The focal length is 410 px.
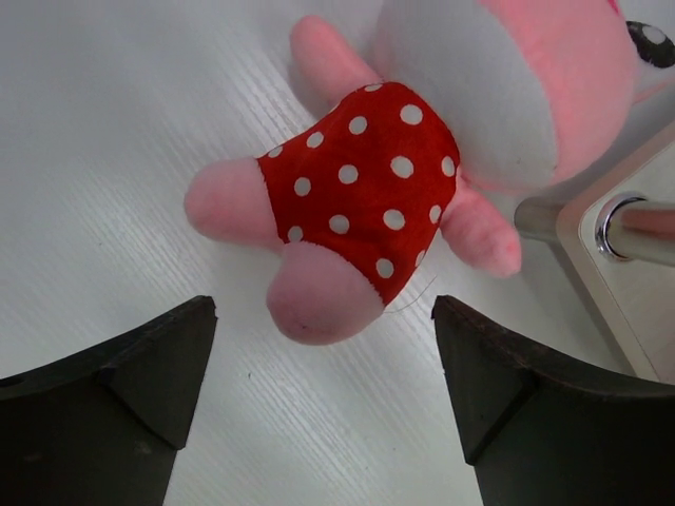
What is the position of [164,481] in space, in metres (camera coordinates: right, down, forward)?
(-0.046, 0.058, 0.107)

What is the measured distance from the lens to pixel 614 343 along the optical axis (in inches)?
10.45

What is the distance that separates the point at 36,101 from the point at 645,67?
26.0cm

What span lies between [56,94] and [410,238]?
0.173 meters

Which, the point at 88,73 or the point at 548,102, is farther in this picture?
the point at 88,73

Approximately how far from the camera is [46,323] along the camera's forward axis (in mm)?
204

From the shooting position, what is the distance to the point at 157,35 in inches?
7.41

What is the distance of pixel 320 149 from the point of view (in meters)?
0.148

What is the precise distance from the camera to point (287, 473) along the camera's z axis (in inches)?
9.47

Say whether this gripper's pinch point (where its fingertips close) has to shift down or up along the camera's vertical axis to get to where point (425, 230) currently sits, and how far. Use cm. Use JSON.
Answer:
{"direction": "up", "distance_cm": 2.7}

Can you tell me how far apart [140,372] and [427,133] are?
4.52 inches

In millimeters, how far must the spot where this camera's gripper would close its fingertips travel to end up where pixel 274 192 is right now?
45

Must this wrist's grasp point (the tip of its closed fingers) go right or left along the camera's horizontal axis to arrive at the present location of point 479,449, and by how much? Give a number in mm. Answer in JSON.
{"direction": "right", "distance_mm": 41}

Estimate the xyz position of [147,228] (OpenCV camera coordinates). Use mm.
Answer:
(-96, -15, 204)

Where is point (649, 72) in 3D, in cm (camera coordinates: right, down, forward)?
(12.2, -7.4, 16.2)

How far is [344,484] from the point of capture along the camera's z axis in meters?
0.249

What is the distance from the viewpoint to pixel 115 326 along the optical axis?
8.25 inches

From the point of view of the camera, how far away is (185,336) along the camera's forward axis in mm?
121

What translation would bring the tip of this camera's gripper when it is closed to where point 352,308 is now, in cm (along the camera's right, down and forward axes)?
(1.0, 0.1, -0.7)

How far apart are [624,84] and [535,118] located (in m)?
0.040

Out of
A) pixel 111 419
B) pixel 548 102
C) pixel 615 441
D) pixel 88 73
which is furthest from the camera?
pixel 88 73

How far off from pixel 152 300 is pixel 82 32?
12.8cm

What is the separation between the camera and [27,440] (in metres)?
0.061

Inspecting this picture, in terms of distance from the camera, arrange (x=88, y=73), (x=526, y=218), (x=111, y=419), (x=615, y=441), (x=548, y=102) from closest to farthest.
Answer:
(x=615, y=441), (x=111, y=419), (x=548, y=102), (x=88, y=73), (x=526, y=218)

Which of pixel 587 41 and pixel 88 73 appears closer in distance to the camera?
pixel 587 41

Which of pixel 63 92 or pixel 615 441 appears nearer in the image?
pixel 615 441

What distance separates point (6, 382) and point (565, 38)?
0.552 feet
